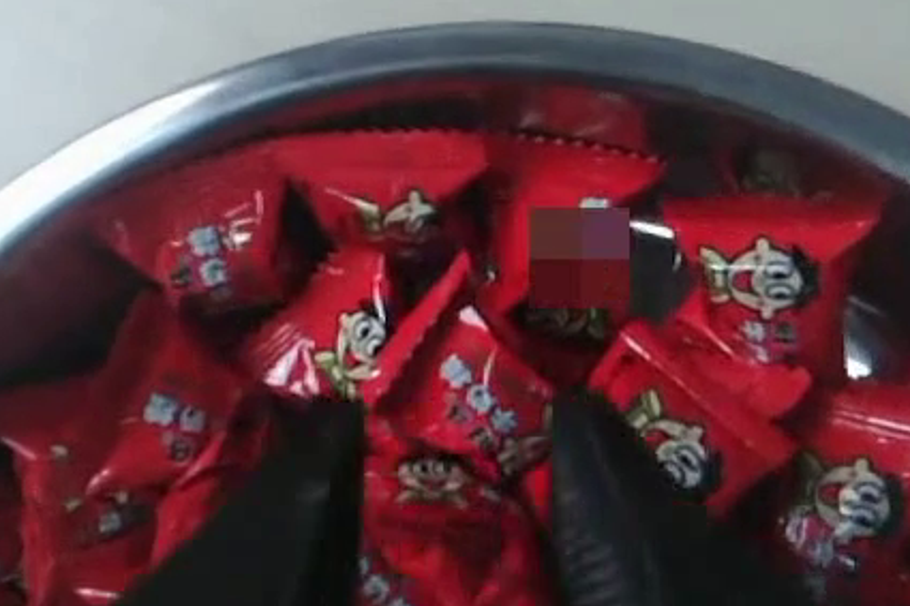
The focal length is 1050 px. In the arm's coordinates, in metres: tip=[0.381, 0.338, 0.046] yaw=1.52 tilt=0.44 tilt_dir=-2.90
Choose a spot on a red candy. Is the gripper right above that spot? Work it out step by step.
Red candy: pixel (774, 258)
Spot straight below the gripper: (485, 420)
Error right in the picture ≈ 0.041 m
Error up in the picture ≈ 0.024 m
Picture right, in the arm's axes = (cos(yaw), sin(yaw)) = (cos(1.52), sin(1.52)) = (0.051, 0.999)
Picture up, in the arm's axes = (-sin(yaw), cos(yaw)) = (-0.999, 0.051)
Move = error right × picture right + error up × picture up = 0.041 × (0.051, 0.999) + 0.024 × (-0.999, 0.051) = (-0.022, 0.042) m
New position = tip + move = (0.381, 0.338) + (-0.022, 0.042) = (0.359, 0.380) m
Distance to move = √((-0.022)² + 0.042²) = 0.047 m
Lined up (within 0.02 m)? 0.047 ≥ 0.02, so no
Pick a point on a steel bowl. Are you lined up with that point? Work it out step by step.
Steel bowl: pixel (11, 300)
Spot straight below the gripper: (485, 420)
Error right in the picture ≈ -0.071 m
Error up in the picture ≈ 0.015 m
Picture right, in the arm's axes = (cos(yaw), sin(yaw)) = (cos(1.52), sin(1.52)) = (0.051, 0.999)
Picture up, in the arm's axes = (-sin(yaw), cos(yaw)) = (-0.999, 0.051)
Move = error right × picture right + error up × picture up = -0.071 × (0.051, 0.999) + 0.015 × (-0.999, 0.051) = (-0.019, -0.070) m
New position = tip + move = (0.381, 0.338) + (-0.019, -0.070) = (0.362, 0.268) m
Distance to move = √((-0.019)² + (-0.070)²) = 0.073 m
Lined up (within 0.02 m)? 0.073 ≥ 0.02, so no
